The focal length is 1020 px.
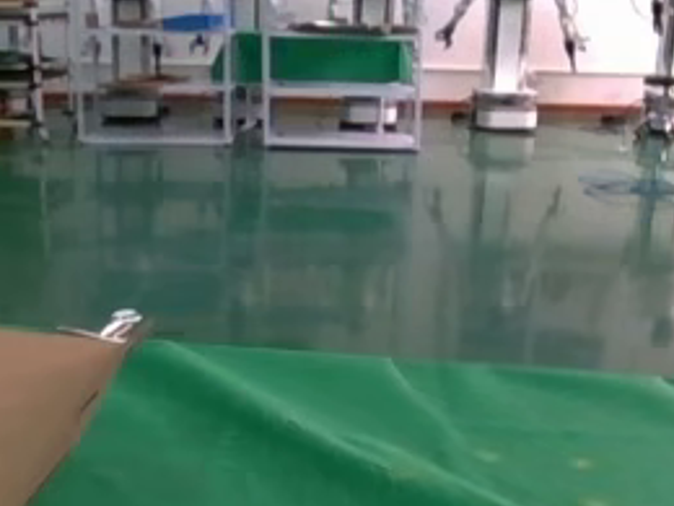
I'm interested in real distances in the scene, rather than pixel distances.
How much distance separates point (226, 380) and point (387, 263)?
304.7 cm

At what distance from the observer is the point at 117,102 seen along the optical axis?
5.654 metres

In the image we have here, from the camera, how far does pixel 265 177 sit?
491.3cm

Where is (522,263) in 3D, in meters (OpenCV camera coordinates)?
(0.685, 0.046, 3.887)

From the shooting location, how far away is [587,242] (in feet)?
13.524

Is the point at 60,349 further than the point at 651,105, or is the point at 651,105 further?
the point at 651,105

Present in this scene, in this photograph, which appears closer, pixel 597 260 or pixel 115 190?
pixel 597 260

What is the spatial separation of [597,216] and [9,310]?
2.525m

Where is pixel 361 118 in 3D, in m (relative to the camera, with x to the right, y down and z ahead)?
(0.126, -0.741, 5.809)

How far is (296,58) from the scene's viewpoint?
5381 millimetres

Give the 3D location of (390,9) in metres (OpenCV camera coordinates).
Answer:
(0.266, -1.266, 5.514)

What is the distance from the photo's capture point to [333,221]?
4.309 metres

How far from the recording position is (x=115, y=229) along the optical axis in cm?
410.0

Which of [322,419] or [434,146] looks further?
[434,146]

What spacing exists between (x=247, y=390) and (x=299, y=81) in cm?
470.3

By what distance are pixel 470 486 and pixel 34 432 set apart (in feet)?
0.865

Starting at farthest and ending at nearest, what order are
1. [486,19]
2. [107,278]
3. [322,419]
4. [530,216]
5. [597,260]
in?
[486,19] > [530,216] > [597,260] > [107,278] > [322,419]

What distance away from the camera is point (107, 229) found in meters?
4.096

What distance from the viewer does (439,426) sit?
69.7 centimetres

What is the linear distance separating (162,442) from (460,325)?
2596 mm

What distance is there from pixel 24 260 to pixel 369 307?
1292mm

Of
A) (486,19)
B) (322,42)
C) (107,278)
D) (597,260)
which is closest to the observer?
(107,278)

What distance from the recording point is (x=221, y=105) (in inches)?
224.59
